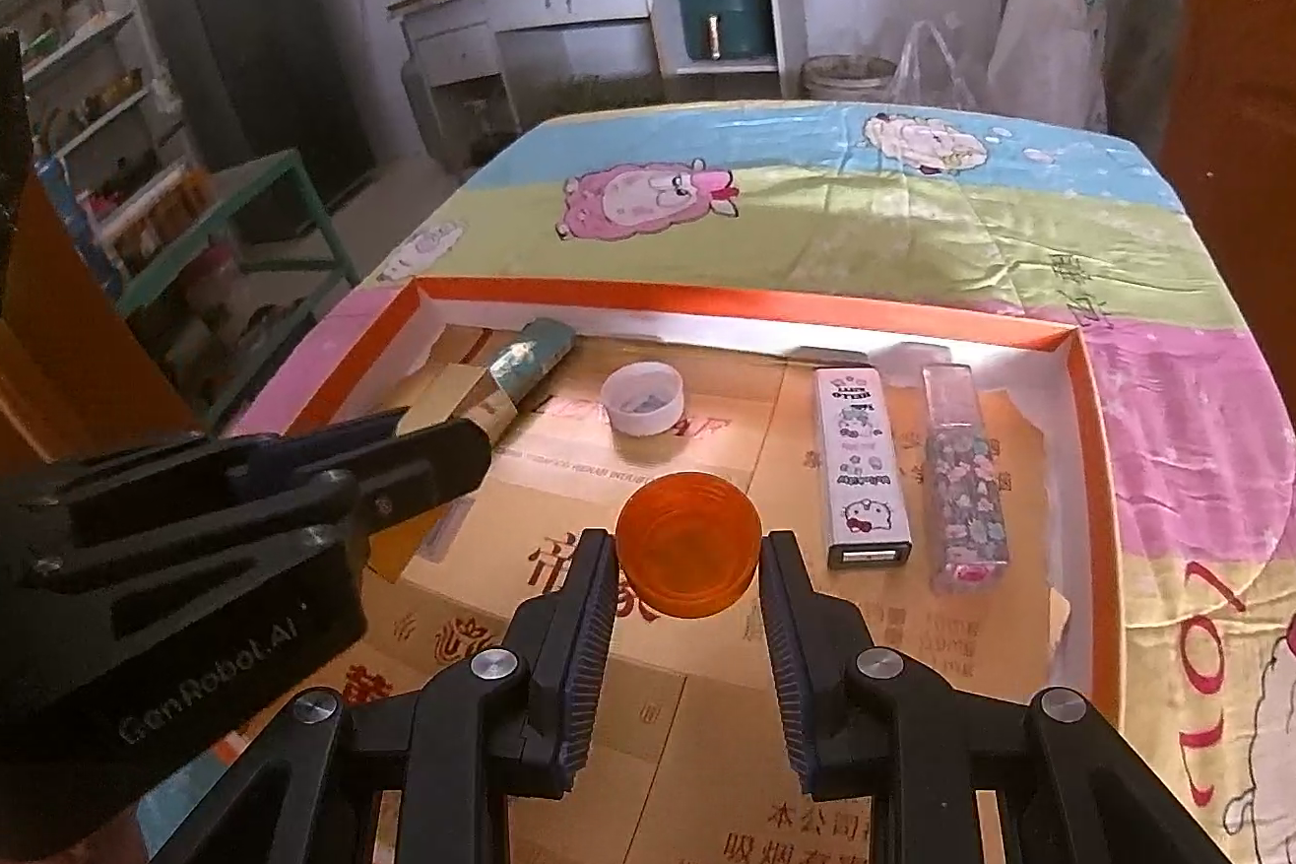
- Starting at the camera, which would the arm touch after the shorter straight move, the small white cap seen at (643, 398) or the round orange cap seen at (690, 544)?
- the round orange cap
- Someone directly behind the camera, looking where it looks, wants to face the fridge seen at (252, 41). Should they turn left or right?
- left
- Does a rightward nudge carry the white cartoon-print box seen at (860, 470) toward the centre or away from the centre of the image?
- away from the centre
